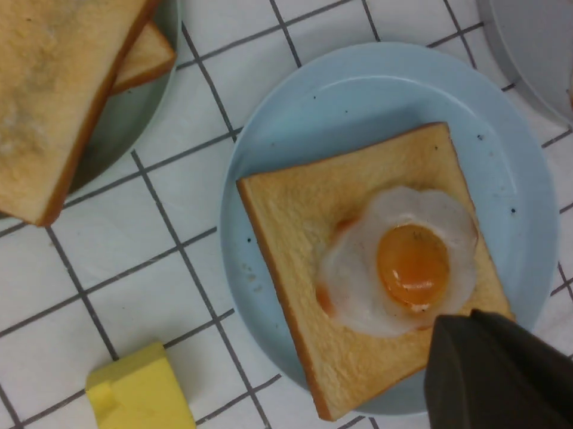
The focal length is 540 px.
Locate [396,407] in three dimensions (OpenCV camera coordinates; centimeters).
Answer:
(5.4, 9.5, 26.7)

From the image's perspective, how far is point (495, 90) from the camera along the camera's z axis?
0.959 feet

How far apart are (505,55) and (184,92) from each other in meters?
0.178

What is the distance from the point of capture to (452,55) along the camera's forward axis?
12.24 inches

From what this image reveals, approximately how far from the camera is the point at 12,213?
0.181 metres

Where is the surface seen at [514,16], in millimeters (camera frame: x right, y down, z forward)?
(132, -115, 324)

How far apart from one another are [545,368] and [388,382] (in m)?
0.164

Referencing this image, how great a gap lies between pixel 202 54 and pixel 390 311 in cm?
15.3

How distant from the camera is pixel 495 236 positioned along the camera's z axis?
0.309 metres

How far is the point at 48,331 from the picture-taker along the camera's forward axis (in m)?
0.233

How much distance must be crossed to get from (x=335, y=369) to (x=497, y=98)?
168 mm

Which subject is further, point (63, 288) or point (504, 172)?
point (504, 172)

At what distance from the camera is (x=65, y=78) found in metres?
0.188

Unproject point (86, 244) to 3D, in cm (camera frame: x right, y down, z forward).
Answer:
(-9.1, 1.4, 24.1)

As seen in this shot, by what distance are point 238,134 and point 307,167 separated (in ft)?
0.134

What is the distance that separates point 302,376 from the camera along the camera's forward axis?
253mm

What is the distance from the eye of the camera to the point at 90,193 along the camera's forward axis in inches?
9.54

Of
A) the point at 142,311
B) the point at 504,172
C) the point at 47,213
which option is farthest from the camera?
the point at 504,172

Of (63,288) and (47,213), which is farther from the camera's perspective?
(63,288)

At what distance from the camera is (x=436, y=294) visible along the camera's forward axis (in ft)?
0.840

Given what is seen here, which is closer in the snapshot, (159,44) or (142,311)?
(159,44)

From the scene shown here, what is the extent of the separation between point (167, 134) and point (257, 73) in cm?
5.7

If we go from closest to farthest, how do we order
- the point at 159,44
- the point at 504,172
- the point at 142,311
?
the point at 159,44
the point at 142,311
the point at 504,172
